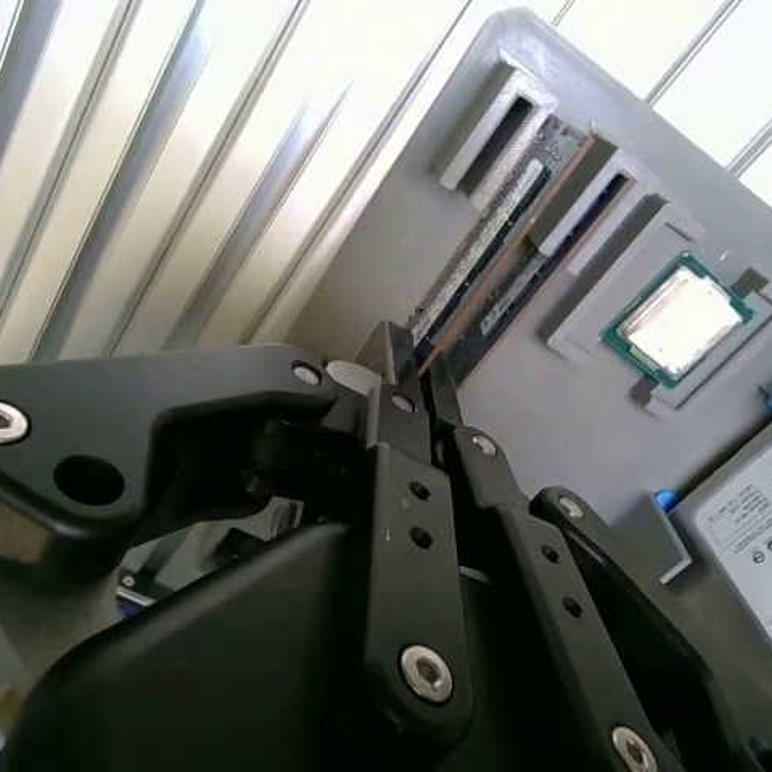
Give me the depth of the square silver processor chip at column 685, row 317. Roughly is fine.
Approx. 209 millimeters
the square silver processor chip at column 685, row 317 broader than 13 millimeters
Yes or no?
Yes
